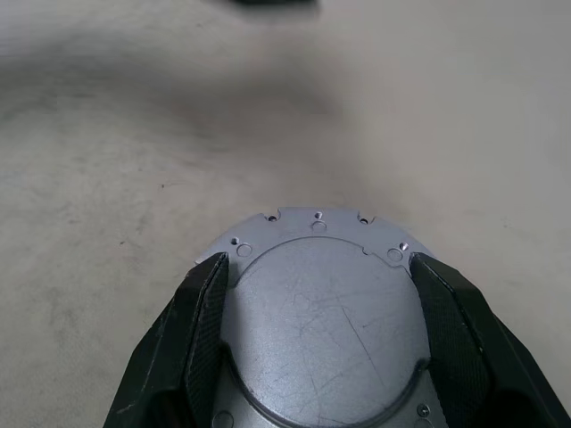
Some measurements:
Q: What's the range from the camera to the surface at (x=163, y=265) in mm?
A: 131 millimeters
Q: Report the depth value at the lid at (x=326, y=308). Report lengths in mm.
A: 94 millimeters
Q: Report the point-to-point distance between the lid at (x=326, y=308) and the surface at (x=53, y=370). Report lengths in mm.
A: 85 millimeters
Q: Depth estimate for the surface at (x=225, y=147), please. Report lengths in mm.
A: 169 millimeters
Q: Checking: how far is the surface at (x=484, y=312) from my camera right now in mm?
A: 75 millimeters
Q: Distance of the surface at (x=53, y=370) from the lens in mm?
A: 105 millimeters
